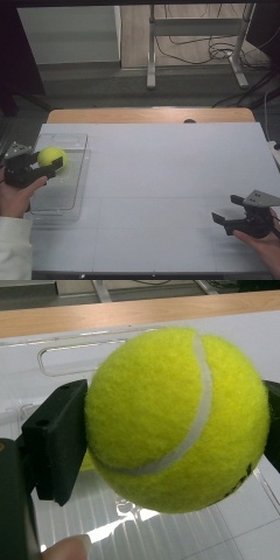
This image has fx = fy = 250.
how far away is the tennis ball near (176, 419) from the camera in this shot 7.6 cm.
How far away from the viewer does the spot at pixel (264, 424) sit? 8.5 cm.
Q: distance between the spot at pixel (249, 510) and the tennis ball near (176, 419)? 18.0 cm.
